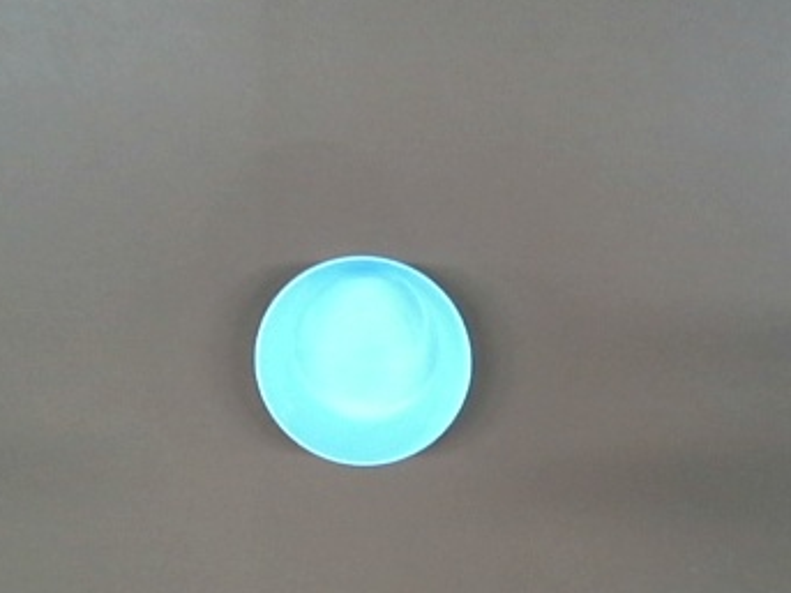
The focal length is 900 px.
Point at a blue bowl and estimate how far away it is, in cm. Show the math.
Position in the image: (360, 340)
Endpoints: (257, 361), (471, 361)
Span in the image = 471 - 257 = 214 px
Real span ≈ 12.2 cm
Depth = focal length · real span / span in the image = 900 · 12.2 / 214 = 51.3 cm
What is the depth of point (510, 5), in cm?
48.9
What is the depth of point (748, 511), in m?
0.560
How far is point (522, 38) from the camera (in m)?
0.493
